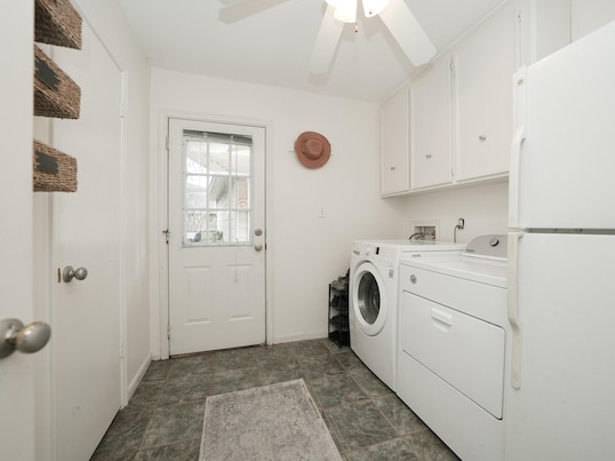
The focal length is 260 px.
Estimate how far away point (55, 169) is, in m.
0.735
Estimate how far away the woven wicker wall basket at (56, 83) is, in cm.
71.6
